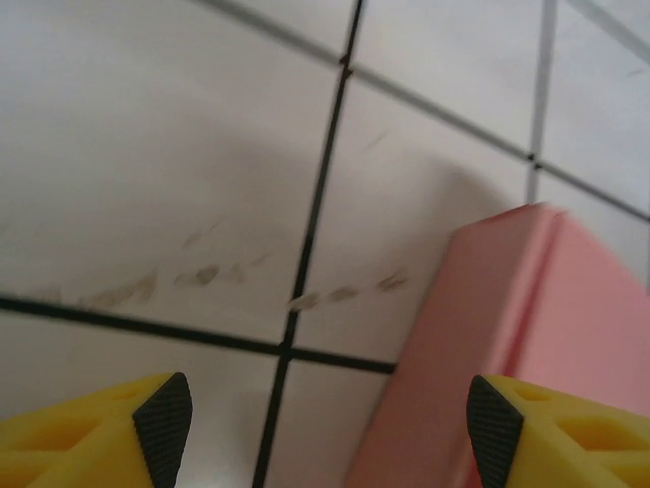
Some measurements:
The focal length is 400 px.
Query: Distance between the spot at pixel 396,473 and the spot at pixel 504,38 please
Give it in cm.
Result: ~18.3 centimeters
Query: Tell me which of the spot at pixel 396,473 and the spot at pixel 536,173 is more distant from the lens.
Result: the spot at pixel 536,173
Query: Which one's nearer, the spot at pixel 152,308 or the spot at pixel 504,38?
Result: the spot at pixel 152,308
